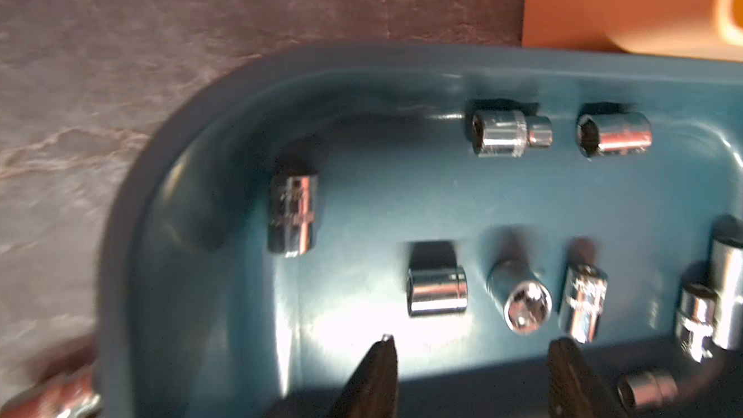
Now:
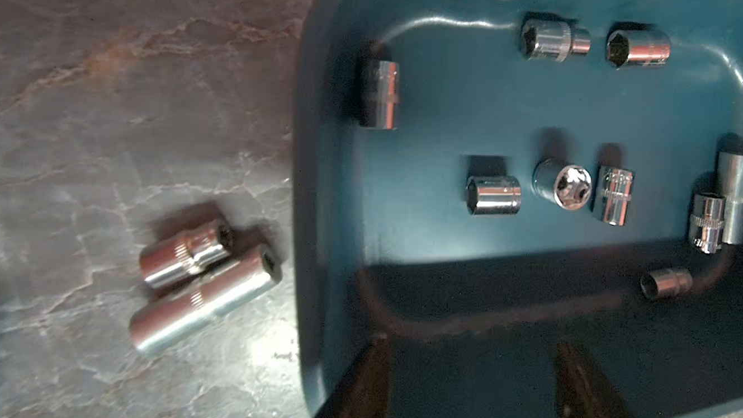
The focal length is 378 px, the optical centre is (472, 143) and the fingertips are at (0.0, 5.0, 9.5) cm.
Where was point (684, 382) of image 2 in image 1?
out of view
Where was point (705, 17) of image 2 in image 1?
[695, 100]
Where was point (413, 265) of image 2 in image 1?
[341, 388]
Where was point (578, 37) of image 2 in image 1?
[537, 127]
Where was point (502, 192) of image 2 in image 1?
[447, 290]
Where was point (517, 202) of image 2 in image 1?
[465, 302]
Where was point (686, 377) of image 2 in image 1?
out of view
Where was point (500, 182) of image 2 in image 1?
[446, 276]
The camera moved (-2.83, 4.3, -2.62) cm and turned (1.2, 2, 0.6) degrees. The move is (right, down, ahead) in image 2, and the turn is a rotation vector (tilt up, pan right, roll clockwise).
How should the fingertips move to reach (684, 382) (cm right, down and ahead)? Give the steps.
Match in image 1: out of view, so can't triangulate
Depth ≈ 16.4 cm
Right of the camera ≈ 9.3 cm
Down from the camera ≈ 9.7 cm
Offset = (right, down, depth) − fingertips = (9.3, 9.7, 16.4) − (0.0, 5.0, 9.5) = (9.3, 4.7, 6.9) cm
Is that point where the fingertips would close? no
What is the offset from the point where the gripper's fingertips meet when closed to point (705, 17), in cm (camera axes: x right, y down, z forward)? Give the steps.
Match in image 1: (695, 100)
Lens distortion: small
Corrected for the turn = (695, 100) rotated by (-1.2, -2, -0.6) degrees = (677, 107)
Shift in y = 107 − 17 = 90 px
Pixels from centre = 107 − 143 = -36 px
Depth = (focal length × move down − pixels from centre × move ahead) / shift = (378 × 4.3 − (-36) × (-2.62)) / 90 = (1625.4 − 94.32) / 90 = 1531.08 / 90 = 17.0 cm
Right of the camera ≈ 10.5 cm
Down from the camera ≈ -5.4 cm
Offset = (right, down, depth) − fingertips = (10.5, -5.4, 17.0) − (0.0, 5.0, 9.5) = (10.5, -10.4, 7.5) cm
Is that point where the fingertips would close? no
